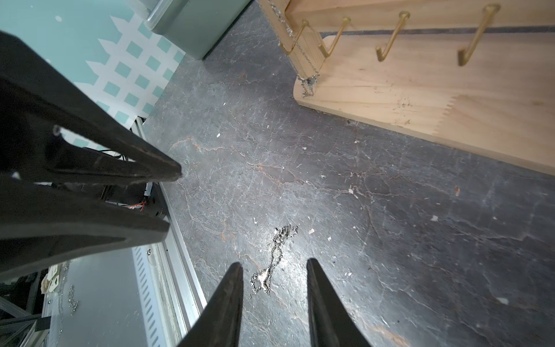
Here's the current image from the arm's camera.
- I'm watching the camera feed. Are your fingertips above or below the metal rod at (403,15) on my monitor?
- below
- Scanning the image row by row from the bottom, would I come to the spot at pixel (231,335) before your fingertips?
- yes
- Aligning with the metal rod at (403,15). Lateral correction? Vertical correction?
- 8.2 centimeters to the right, 11.4 centimeters up
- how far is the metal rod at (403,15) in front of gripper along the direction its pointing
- 8.9 centimeters
